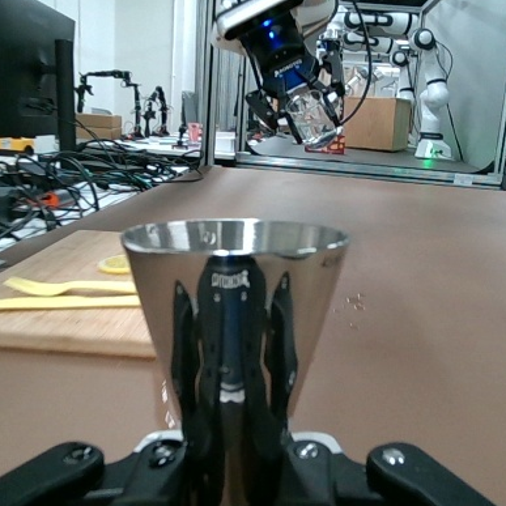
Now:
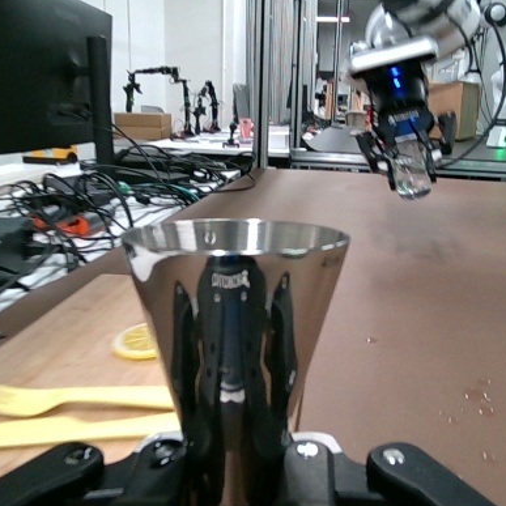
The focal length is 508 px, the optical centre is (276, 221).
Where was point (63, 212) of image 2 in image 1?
[34, 190]
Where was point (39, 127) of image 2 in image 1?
[11, 117]
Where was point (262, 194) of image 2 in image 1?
[209, 185]
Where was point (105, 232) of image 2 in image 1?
[74, 205]
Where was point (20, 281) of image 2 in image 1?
[12, 233]
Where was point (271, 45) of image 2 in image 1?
[220, 55]
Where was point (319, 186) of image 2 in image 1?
[260, 181]
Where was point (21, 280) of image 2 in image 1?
[13, 233]
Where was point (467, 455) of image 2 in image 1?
[340, 326]
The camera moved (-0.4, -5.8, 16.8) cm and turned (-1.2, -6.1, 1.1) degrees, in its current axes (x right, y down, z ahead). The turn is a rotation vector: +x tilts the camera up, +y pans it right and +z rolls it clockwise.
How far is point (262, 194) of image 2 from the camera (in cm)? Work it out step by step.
Same point in image 1: (209, 185)
Lens distortion: small
Corrected for the turn = (209, 185) rotated by (1.2, 6.1, -1.1) degrees = (263, 175)
Shift in y = 175 − 194 = -19 px
Pixels from centre = 175 − 221 = -46 px
Depth = (focal length × move down − pixels from centre × move ahead) / shift = (508 × (-5.8) − (-46) × 16.8) / (-19) = (-2946.4 − (-772.8)) / (-19) = -2173.6 / (-19) = 114.4 cm
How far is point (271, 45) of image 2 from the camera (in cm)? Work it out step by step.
Same point in image 1: (220, 55)
Lens distortion: small
Corrected for the turn = (220, 55) rotated by (1.2, 6.1, -1.1) degrees = (271, 45)
Shift in x = 271 − 271 = 0 px, too small to triangulate
Depth ≈ 145.0 cm
